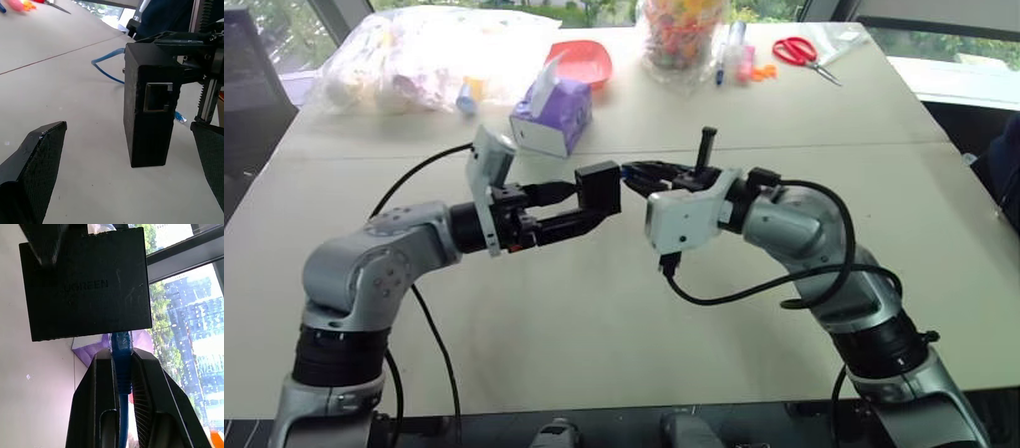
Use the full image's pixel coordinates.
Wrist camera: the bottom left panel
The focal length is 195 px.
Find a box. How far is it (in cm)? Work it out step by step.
Location: (85, 282)
Edge pixels: (25, 289), (147, 274)
Size in pixels = √((147 - 25)² + (289 - 274)²) = 123 px
Physical size ≈ 5.4 cm
Depth = focal length · physical size / size in pixels = 195 · 5.4 / 123 = 8.6 cm
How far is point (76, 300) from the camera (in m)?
0.086
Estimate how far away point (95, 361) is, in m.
0.082
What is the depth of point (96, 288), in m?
0.086
